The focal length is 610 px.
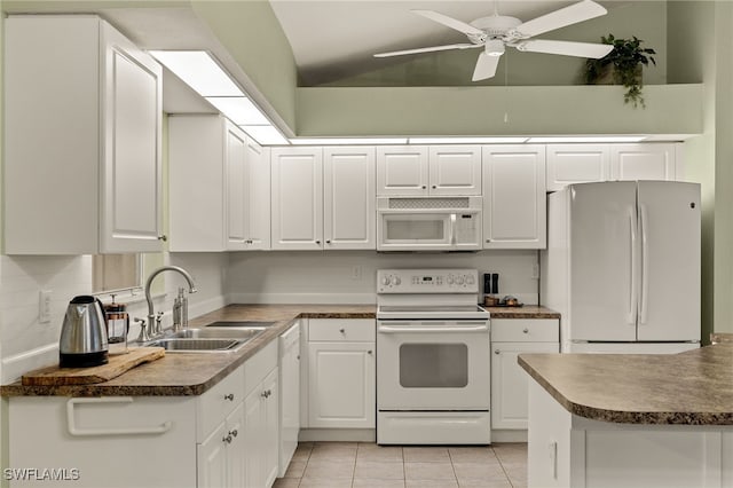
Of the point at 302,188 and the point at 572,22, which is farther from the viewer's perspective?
the point at 302,188

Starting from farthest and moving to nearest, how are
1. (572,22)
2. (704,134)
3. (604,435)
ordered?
(704,134) → (572,22) → (604,435)

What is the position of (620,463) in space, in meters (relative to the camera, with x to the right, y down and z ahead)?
(0.75, 0.65, 1.81)

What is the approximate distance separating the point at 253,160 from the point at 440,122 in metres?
1.34

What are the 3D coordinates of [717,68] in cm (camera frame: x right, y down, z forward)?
(234, -117, 408)

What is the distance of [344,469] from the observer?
375cm

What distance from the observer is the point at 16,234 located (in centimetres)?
198

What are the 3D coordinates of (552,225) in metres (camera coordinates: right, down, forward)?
(1.33, -0.13, 4.37)

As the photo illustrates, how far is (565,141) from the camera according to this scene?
4426mm

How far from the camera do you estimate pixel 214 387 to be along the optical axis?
214 cm

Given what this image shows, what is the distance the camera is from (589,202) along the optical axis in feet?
12.8

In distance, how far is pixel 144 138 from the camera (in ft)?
7.47

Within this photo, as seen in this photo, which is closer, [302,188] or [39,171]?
[39,171]

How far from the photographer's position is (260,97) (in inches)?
123

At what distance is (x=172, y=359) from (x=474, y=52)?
3463 millimetres

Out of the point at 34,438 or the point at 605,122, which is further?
the point at 605,122

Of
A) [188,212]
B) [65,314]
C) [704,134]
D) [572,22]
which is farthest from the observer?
[704,134]

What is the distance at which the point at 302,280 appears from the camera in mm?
4941

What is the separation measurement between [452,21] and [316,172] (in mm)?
2089

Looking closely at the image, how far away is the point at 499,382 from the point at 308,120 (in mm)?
2243

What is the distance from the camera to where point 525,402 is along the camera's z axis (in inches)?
164

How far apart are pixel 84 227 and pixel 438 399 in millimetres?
2783

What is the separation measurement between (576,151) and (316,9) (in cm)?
218
